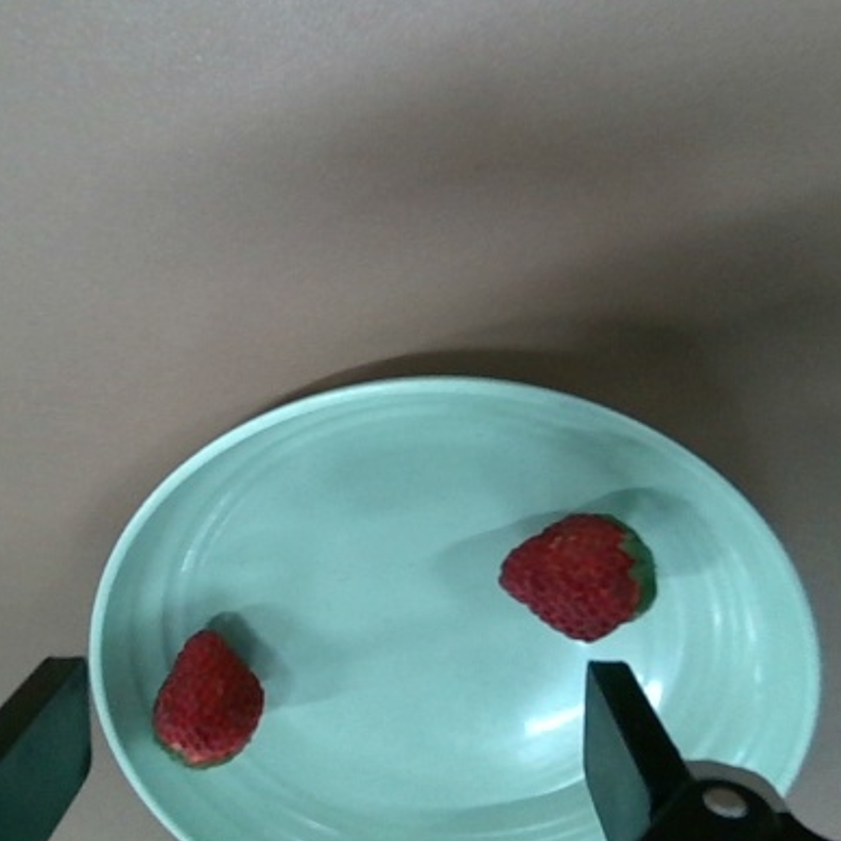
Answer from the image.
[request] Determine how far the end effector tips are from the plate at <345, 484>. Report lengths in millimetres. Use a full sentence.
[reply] Measured at the fingertips, my distance to the plate at <345, 484> is 72 millimetres.
